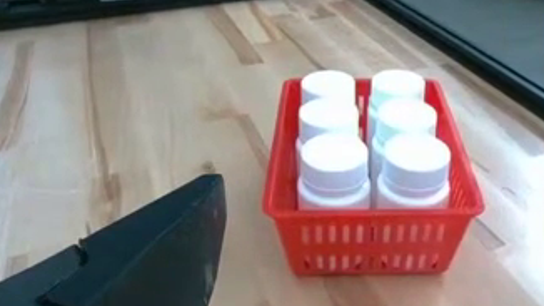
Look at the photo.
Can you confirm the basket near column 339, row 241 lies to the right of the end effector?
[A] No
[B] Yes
[A] No
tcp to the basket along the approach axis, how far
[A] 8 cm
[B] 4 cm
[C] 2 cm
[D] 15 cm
[D] 15 cm
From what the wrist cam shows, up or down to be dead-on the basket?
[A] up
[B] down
[B] down
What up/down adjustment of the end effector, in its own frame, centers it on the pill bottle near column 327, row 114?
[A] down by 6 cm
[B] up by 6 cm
[A] down by 6 cm
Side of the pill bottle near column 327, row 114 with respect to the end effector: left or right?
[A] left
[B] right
[A] left
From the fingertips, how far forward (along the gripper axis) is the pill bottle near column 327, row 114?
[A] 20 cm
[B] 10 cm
[A] 20 cm
